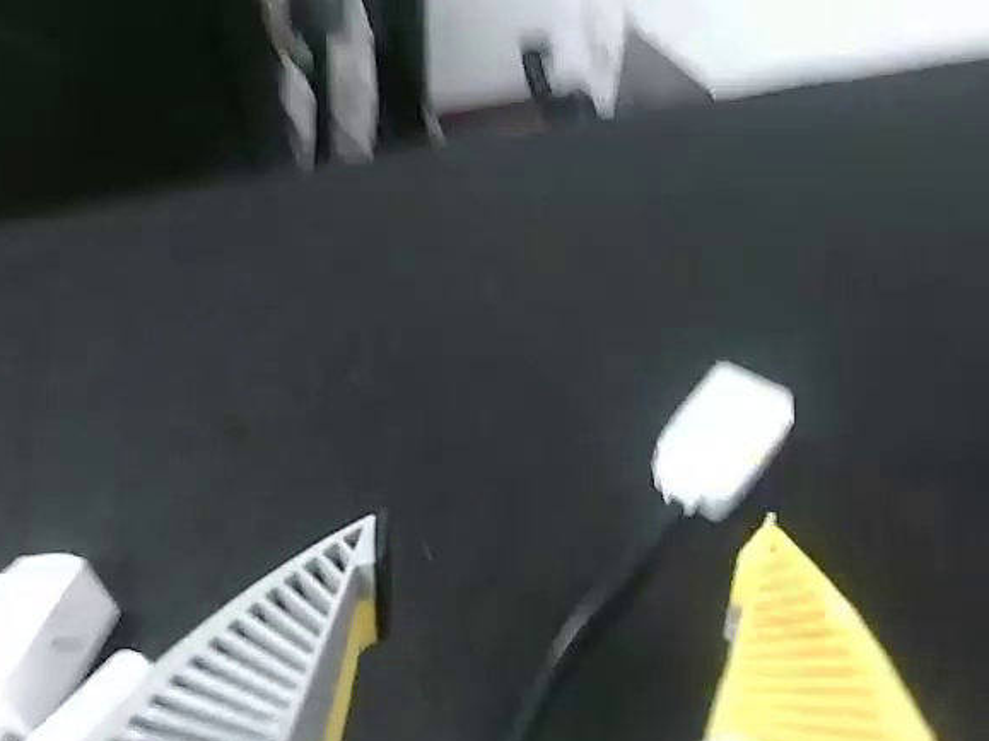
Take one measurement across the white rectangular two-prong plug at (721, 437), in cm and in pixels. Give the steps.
True span ≈ 5.1 cm
Edges: (676, 503), (763, 378)
Span in pixels = √((763 − 676)² + (503 − 378)²) = 152 px
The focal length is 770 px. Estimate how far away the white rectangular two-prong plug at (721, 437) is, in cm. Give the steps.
Depth = focal length × true span / span in pixels = 770 × 5.1 / 152 = 25.8 cm
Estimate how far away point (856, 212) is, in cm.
34.6
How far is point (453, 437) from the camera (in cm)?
28.1
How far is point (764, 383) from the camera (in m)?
0.29
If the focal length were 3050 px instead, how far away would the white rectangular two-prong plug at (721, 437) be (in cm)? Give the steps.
Depth = focal length × true span / span in pixels = 3050 × 5.1 / 152 = 102.3 cm
